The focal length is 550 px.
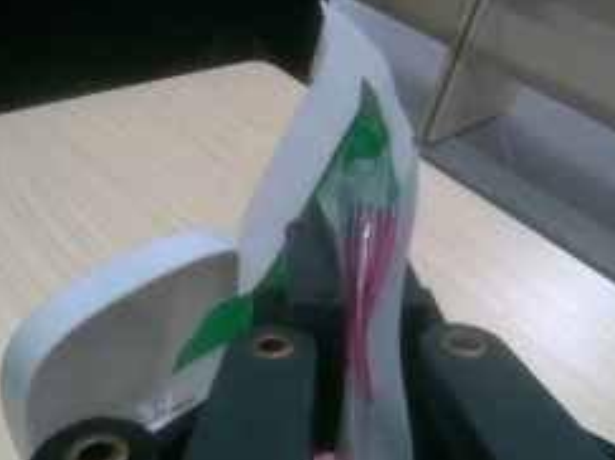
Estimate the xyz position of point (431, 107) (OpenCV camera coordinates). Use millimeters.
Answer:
(396, -394, 1776)

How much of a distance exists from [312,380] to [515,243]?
1.467 ft

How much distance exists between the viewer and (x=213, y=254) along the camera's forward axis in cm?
13.4

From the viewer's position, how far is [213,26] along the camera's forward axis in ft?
3.546

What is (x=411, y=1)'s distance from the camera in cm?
170.9

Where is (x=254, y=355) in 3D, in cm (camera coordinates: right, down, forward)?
(-0.7, 1.6, 6.9)

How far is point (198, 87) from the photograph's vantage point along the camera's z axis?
0.565 m

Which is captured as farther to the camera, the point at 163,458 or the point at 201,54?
the point at 201,54

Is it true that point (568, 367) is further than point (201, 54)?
No

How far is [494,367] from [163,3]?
1.033 metres

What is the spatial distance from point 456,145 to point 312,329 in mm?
1963

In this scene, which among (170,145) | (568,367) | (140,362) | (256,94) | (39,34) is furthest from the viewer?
(39,34)

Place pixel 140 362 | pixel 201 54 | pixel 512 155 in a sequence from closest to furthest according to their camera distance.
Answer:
pixel 140 362 < pixel 201 54 < pixel 512 155

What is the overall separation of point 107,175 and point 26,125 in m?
0.099

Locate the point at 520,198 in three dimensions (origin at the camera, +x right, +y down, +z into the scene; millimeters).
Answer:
(673, -101, 1777)

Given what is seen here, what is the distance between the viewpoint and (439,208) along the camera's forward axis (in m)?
0.492

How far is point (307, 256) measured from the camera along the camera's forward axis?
0.091m

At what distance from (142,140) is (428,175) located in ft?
0.873

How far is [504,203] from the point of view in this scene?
174.4cm

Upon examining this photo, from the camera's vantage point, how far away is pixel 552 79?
1.539m

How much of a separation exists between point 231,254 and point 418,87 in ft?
6.821

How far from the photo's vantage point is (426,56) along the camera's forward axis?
210.9 cm

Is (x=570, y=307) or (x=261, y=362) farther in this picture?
(x=570, y=307)
